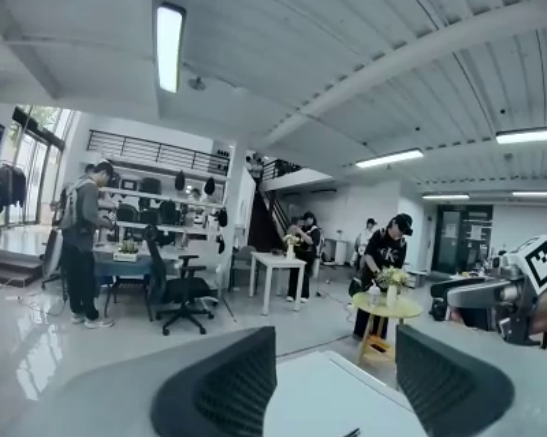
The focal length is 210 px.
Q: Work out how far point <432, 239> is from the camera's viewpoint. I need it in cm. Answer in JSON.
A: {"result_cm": 405.4}
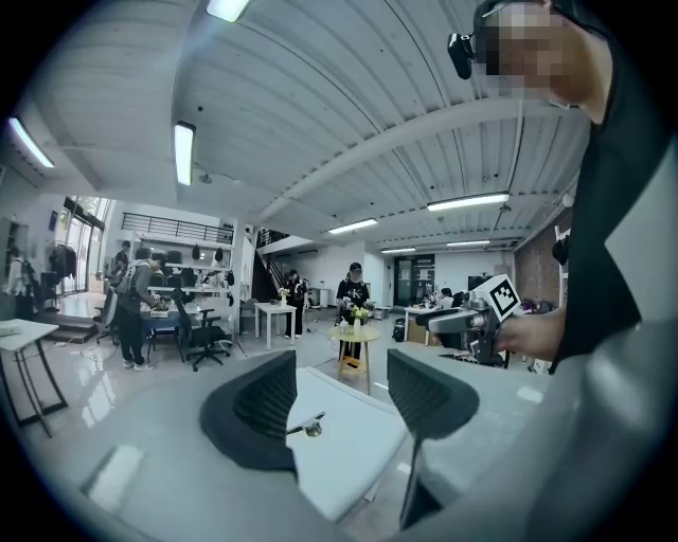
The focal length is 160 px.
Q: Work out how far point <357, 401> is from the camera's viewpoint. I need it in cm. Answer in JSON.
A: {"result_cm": 57.0}
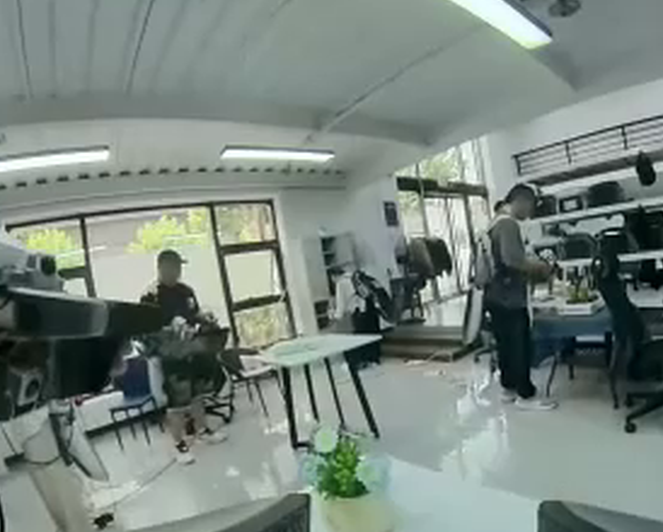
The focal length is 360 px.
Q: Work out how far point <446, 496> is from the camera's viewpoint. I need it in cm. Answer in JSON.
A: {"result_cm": 49.9}
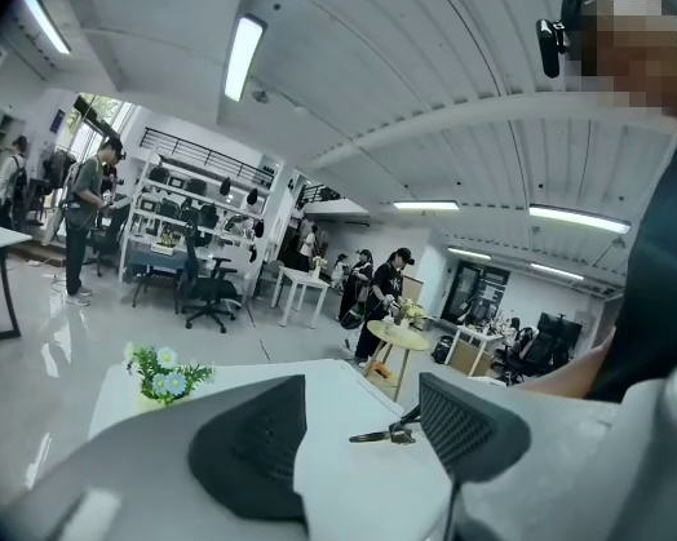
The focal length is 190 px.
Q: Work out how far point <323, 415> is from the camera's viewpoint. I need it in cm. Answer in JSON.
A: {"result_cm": 45.9}
